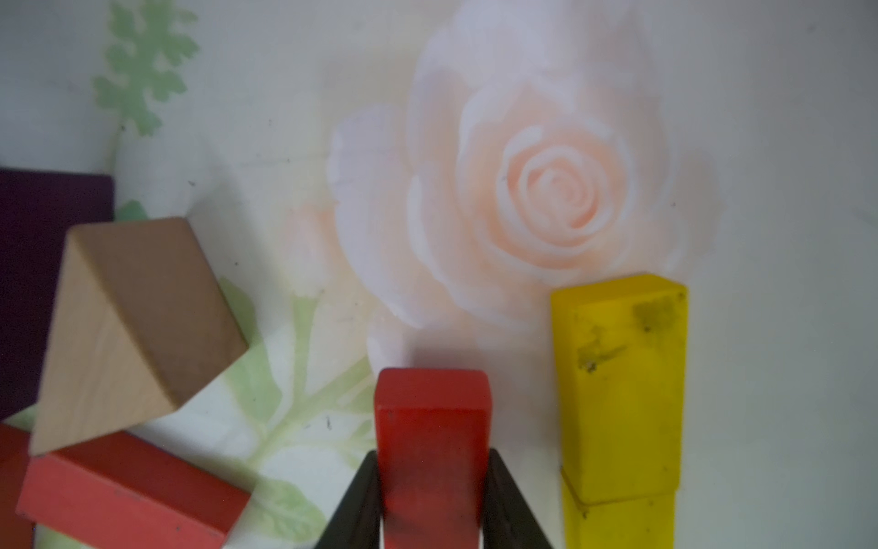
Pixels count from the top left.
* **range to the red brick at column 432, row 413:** 7.6 centimeters
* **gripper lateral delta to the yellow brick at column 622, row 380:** 5.1 centimeters right
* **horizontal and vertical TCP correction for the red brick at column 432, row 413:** 0.0 centimeters left, 2.8 centimeters up
